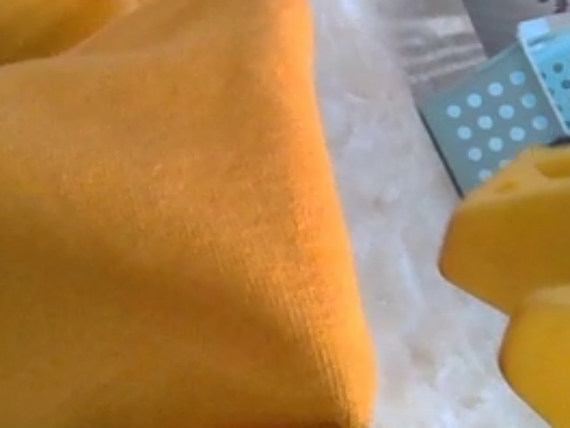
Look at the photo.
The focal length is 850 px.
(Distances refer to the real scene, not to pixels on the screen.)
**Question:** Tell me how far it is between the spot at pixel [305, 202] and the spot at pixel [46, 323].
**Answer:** Approx. 3.9 centimetres.

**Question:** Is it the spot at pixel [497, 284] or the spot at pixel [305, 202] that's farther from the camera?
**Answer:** The spot at pixel [497, 284].

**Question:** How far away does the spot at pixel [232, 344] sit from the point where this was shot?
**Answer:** Approx. 10.3 centimetres.

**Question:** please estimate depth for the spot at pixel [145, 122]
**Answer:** Approx. 11.4 centimetres.

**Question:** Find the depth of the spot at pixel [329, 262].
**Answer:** Approx. 10.1 centimetres.

